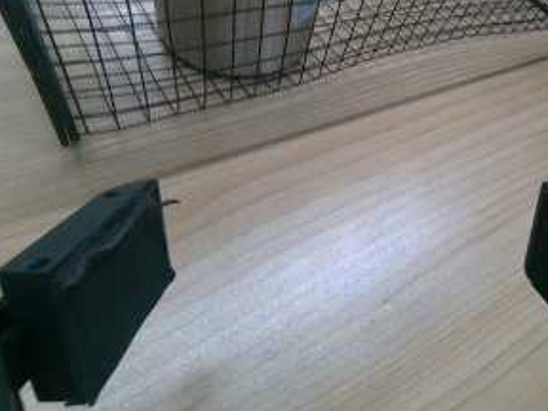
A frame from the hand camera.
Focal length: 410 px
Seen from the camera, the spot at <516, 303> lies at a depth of 16 cm.
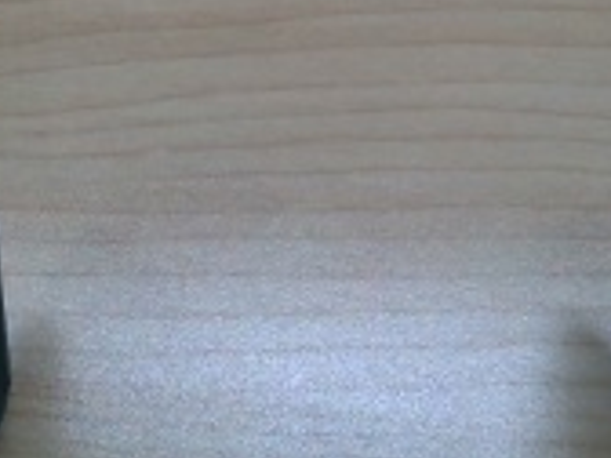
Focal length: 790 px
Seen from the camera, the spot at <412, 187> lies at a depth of 12 cm.
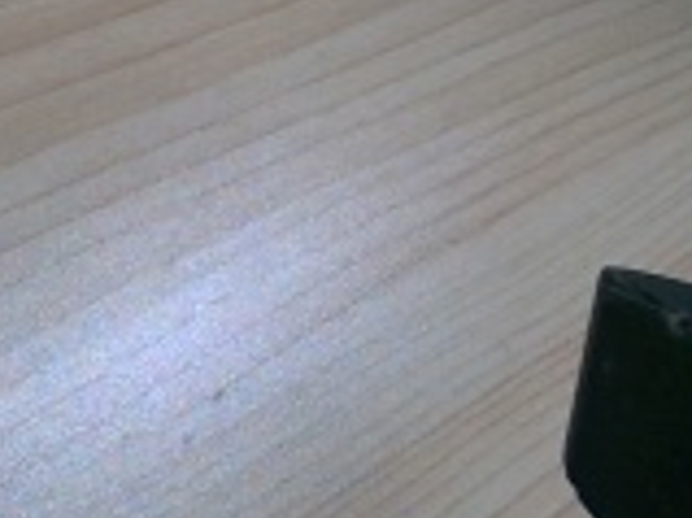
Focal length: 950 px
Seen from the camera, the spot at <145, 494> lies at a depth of 14 cm.
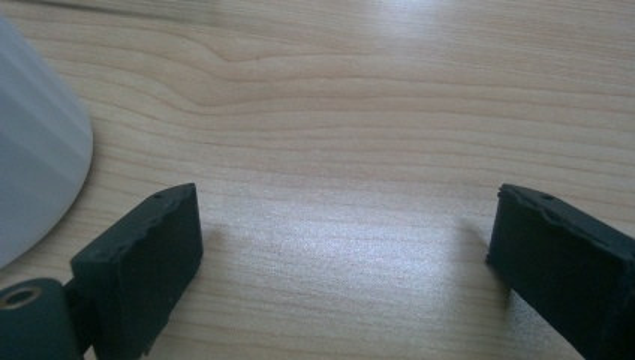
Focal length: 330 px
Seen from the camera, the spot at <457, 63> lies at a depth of 14 cm.
